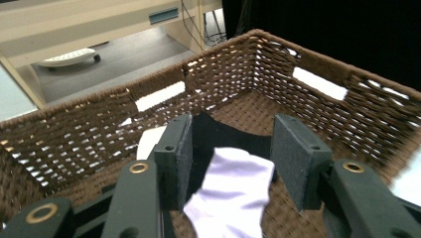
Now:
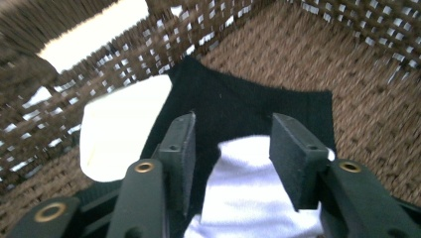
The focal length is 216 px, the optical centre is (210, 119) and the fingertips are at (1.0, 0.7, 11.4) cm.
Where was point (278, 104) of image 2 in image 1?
[248, 140]
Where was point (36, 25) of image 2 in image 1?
[141, 90]
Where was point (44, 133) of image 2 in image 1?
[119, 143]
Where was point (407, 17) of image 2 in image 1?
[310, 103]
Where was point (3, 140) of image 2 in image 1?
[102, 141]
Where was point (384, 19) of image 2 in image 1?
[302, 104]
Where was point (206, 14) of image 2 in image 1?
[212, 94]
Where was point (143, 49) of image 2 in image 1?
[178, 106]
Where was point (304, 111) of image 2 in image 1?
[261, 145]
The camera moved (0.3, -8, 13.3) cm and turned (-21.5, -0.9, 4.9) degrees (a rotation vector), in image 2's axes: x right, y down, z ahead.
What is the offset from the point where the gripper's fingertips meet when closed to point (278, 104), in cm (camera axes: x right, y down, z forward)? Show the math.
In image 1: (248, 140)
Lens distortion: small
Corrected for the turn = (248, 140) rotated by (21.5, 0.9, -4.9) degrees = (251, 54)
Disparity in y = 54 - 104 = -50 px
Pixels from centre = 54 - 119 = -65 px
Depth = (focal length × move down - pixels from centre × move ahead) / disparity = (216 × (-8) - (-65) × 13.3) / (-50) = (-1728 - (-864.5)) / (-50) = -863.5 / (-50) = 17.3 cm
Right of the camera = (x - centre x) × depth / focal length = (278 - 210) × 17.3 / 216 = 5.4 cm
Down from the camera = (y - centre y) × depth / focal length = (104 - 119) × 17.3 / 216 = -1.2 cm
Offset = (right, down, depth) - fingertips = (5.4, -1.2, 17.3) - (1.0, 0.7, 11.4) = (4.4, -1.9, 5.9) cm
Would the fingertips close on that exact spot? no
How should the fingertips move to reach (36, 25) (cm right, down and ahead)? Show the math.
In image 1: (141, 90)
Lens distortion: small
Corrected for the turn = (141, 90) rotated by (21.5, 0.9, -4.9) degrees = (130, 6)
Disparity in x = 130 - 36 = 94 px
Pixels from centre = 130 - 210 = -80 px
Depth = (focal length × move right - pixels from centre × move ahead) / disparity = (216 × 0.3 - (-80) × 13.3) / 94 = (64.8 - (-1064)) / 94 = 1128.8 / 94 = 12.0 cm
Right of the camera = (x - centre x) × depth / focal length = (36 - 210) × 12.0 / 216 = -9.7 cm
Down from the camera = (y - centre y) × depth / focal length = (25 - 119) × 12.0 / 216 = -5.2 cm
Offset = (right, down, depth) - fingertips = (-9.7, -5.2, 12.0) - (1.0, 0.7, 11.4) = (-10.7, -5.9, 0.6) cm
Would the fingertips close on that exact spot? no
